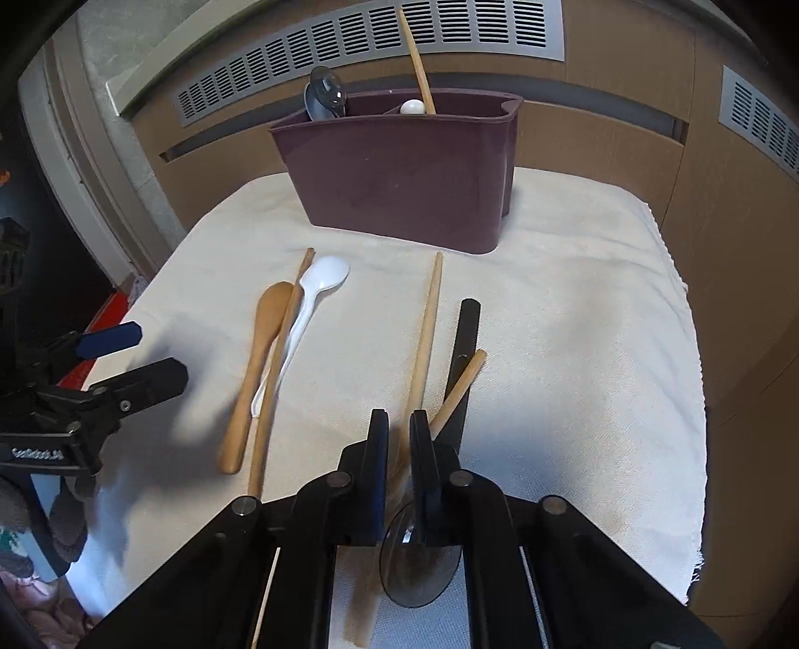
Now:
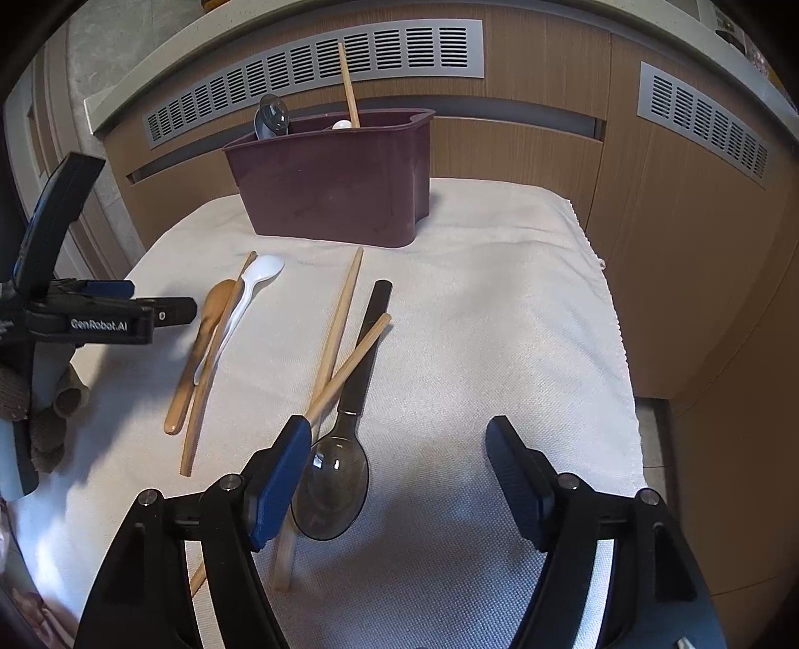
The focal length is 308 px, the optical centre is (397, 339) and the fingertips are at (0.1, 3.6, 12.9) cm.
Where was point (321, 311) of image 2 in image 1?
[399, 334]
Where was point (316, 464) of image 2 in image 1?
[405, 540]
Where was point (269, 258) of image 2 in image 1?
[331, 261]
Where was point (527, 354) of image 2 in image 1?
[622, 406]
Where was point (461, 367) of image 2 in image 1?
[559, 417]
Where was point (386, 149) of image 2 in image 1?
[473, 143]
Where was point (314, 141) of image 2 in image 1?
[382, 126]
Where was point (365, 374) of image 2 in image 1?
[459, 422]
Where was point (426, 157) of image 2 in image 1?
[512, 152]
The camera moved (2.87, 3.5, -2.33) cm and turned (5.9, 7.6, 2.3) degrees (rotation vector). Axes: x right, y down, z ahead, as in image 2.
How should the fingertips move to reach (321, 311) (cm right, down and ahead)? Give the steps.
In image 1: (399, 334)
Lens distortion: small
With the camera's turn undone = (399, 334) rotated by (-5.9, -7.6, -2.3) degrees = (358, 367)
Shift in y = 367 - 311 = 56 px
Pixels from centre = 367 - 339 = 28 px
Depth = (focal length · move down - pixels from centre · move ahead) / shift = (308 · 3.5 - 28 · (-2.33)) / 56 = (1078 - (-65.24)) / 56 = 1143.24 / 56 = 20.4 cm
Right of the camera = (x - centre x) · depth / focal length = (321 - 397) · 20.4 / 308 = -5.0 cm
Down from the camera = (y - centre y) · depth / focal length = (311 - 339) · 20.4 / 308 = -1.9 cm
Offset = (right, down, depth) - fingertips = (-5.0, -1.9, 20.4) - (0.1, 3.6, 12.9) = (-5.1, -5.5, 7.5) cm
Between the fingers? no
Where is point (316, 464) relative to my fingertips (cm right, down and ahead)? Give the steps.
In image 1: (405, 540)
Lens distortion: too large to triangulate
Estimated depth ≈ 12.3 cm
Right of the camera ≈ -3.5 cm
Down from the camera ≈ 5.5 cm
Offset = (right, down, depth) - fingertips = (-3.5, 5.5, 12.3) - (0.1, 3.6, 12.9) = (-3.6, 1.9, -0.6) cm
Between the fingers? maybe
